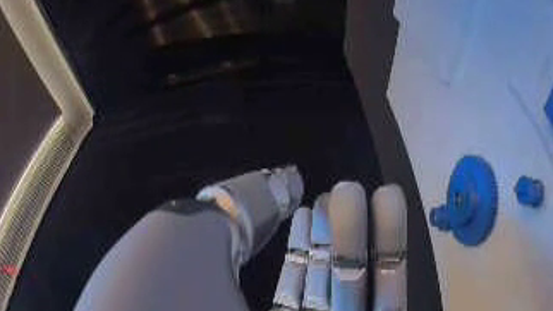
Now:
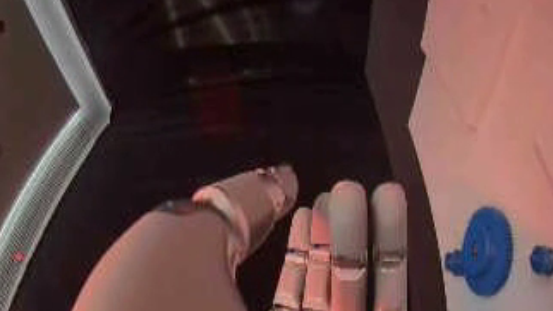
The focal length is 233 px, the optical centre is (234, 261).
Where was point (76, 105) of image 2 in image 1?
[58, 111]
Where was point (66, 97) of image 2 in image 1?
[47, 104]
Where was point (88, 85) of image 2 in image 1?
[69, 90]
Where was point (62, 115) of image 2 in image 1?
[45, 123]
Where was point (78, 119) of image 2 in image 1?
[60, 125]
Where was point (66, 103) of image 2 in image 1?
[48, 110]
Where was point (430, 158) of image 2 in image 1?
[409, 122]
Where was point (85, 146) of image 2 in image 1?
[69, 153]
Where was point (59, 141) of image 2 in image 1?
[43, 150]
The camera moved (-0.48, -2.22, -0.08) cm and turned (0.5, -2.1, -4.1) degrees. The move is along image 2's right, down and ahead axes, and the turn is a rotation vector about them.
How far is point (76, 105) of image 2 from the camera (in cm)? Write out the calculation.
Same point in image 1: (58, 111)
Lens distortion: too large to triangulate
Depth ≈ 108.3 cm
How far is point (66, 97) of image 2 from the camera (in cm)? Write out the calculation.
Same point in image 1: (47, 104)
Lens distortion: too large to triangulate
Depth ≈ 103.4 cm
